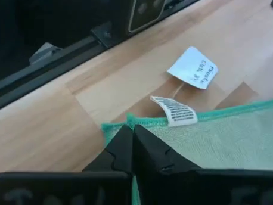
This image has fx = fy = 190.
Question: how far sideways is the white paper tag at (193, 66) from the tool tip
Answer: Right: 6.4 cm.

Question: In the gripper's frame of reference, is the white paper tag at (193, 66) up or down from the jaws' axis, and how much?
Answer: Up: 2.1 cm.

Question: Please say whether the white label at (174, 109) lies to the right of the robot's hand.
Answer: Yes.

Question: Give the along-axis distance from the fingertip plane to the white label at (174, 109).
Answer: Roughly 3.6 cm.

